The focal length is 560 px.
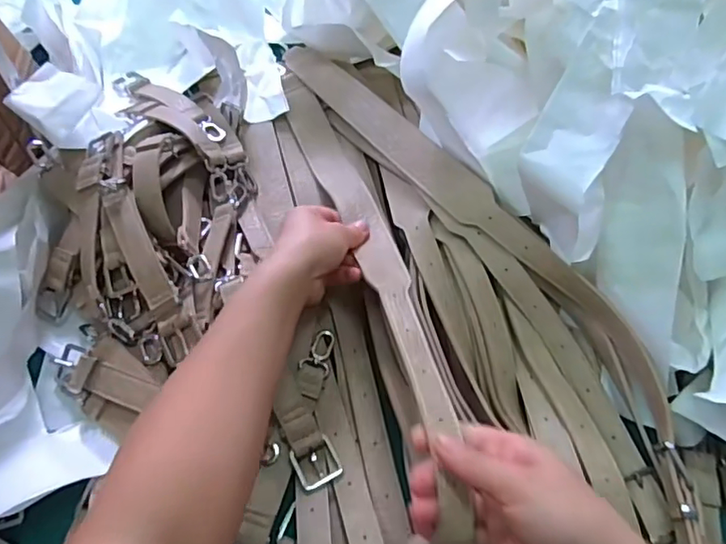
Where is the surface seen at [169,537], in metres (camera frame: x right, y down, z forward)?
(-0.094, 0.129, 0.277)

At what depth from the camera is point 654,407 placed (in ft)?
1.40

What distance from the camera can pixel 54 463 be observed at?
42.6 cm

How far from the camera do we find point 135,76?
2.221 feet

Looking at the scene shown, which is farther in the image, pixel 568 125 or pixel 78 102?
pixel 78 102

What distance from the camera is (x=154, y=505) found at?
0.28 meters

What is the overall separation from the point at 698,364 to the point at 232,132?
0.47m

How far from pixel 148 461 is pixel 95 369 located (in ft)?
0.63

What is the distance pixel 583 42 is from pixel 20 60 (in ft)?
2.01

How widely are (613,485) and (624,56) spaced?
0.30 m

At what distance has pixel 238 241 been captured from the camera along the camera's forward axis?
1.727 ft

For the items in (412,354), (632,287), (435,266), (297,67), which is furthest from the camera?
(297,67)

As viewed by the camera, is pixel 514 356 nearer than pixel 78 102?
Yes

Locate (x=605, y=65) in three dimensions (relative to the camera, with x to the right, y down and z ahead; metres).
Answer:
(0.176, -0.150, 0.406)

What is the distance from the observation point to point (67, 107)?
0.51m

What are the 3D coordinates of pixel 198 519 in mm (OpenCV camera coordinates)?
(-84, 127, 292)

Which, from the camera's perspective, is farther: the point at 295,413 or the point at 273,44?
the point at 273,44

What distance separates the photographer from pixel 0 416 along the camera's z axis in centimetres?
44.7

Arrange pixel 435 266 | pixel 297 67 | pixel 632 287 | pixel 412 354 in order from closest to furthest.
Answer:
pixel 412 354, pixel 632 287, pixel 435 266, pixel 297 67

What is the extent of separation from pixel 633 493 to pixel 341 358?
24.5 centimetres

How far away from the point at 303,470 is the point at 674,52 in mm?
412

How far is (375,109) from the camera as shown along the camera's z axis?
1.929ft

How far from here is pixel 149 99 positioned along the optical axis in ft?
2.01
